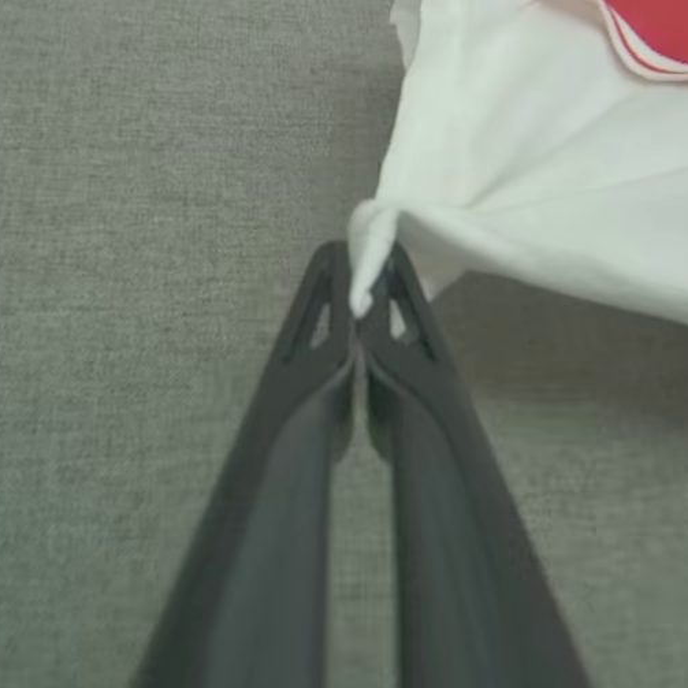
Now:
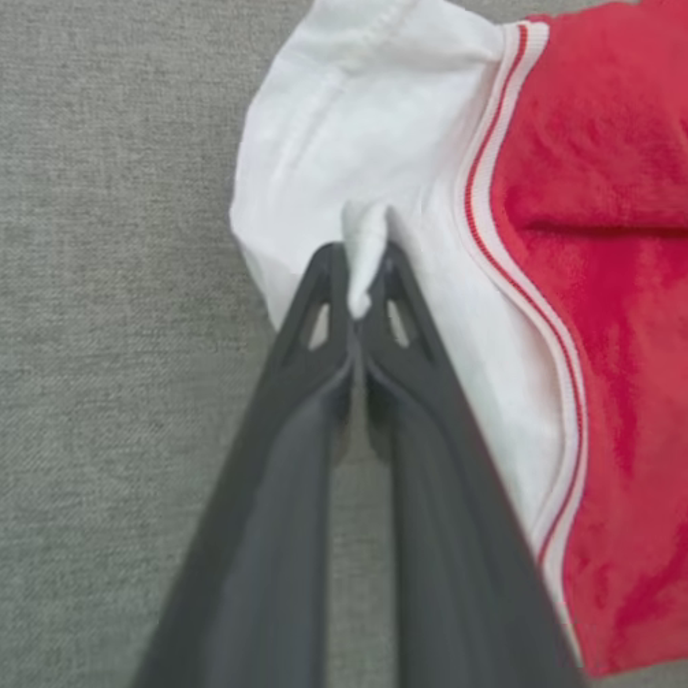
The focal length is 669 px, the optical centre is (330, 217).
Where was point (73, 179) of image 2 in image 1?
hidden
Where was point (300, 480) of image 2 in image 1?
on the gripper
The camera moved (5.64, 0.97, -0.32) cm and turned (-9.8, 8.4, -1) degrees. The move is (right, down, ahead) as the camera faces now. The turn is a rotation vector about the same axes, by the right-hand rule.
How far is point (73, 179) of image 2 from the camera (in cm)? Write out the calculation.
Same point in image 1: hidden, so can't triangulate
Estimated depth ≈ 16.1 cm
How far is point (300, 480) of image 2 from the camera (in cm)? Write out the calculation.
Same point in image 1: it moves with the camera, so can't triangulate
Estimated depth ≈ 6.6 cm
